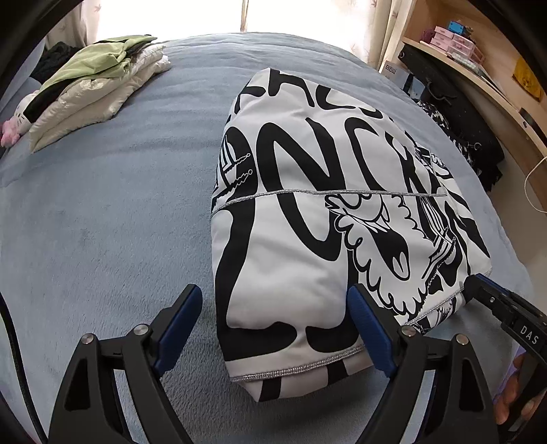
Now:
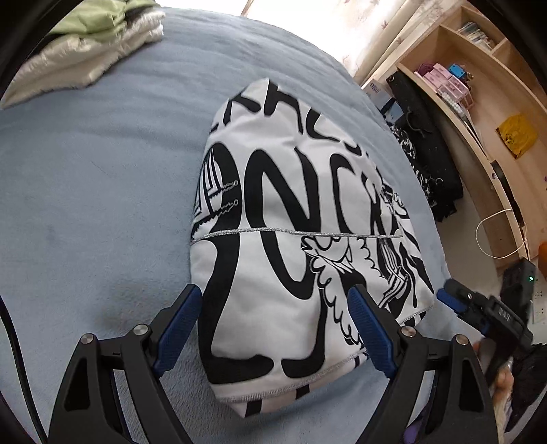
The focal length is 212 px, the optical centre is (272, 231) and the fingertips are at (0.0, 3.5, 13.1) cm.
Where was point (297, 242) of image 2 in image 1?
[320, 202]
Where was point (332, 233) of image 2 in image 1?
[360, 190]
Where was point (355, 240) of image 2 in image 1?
[389, 198]
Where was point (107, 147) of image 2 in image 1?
[133, 160]
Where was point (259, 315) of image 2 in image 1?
[279, 278]
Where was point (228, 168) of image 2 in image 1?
[240, 144]
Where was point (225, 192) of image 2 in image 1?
[239, 165]
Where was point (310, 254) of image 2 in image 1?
[336, 212]
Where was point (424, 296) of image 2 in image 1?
[479, 262]
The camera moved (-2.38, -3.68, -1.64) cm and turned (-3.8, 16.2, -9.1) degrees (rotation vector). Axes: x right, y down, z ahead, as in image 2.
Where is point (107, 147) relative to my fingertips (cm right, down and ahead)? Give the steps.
In image 1: (133, 160)
Lens distortion: too large to triangulate
Depth ≈ 15.6 cm
Right of the camera ≈ -17.2 cm
Down from the camera ≈ -8.8 cm
From the fingertips = (right, down, depth) - fingertips = (-17.2, -8.8, 15.6) - (0.0, 3.5, 13.1) = (-17.2, -12.3, 2.5) cm
Is that point where the fingertips would close? no
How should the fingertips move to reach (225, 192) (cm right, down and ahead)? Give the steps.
In image 1: (239, 165)
Lens distortion: small
With the camera's turn undone = (239, 165) rotated by (3.8, -16.2, 9.1) degrees = (185, 133)
Parallax in y = 133 - 192 = -59 px
Pixels from centre = 133 - 231 = -98 px
Depth = (focal length * move down - pixels from centre * move ahead) / parallax = (212 * (-3.68) - (-98) * (-1.64)) / (-59) = (-780.16 - 160.72) / (-59) = -940.88 / (-59) = 15.9 cm
Right of the camera ≈ -3.7 cm
Down from the camera ≈ -3.0 cm
From the fingertips = (right, down, depth) - fingertips = (-3.7, -3.0, 15.9) - (0.0, 3.5, 13.1) = (-3.7, -6.5, 2.8) cm
Is that point where the fingertips would close? no
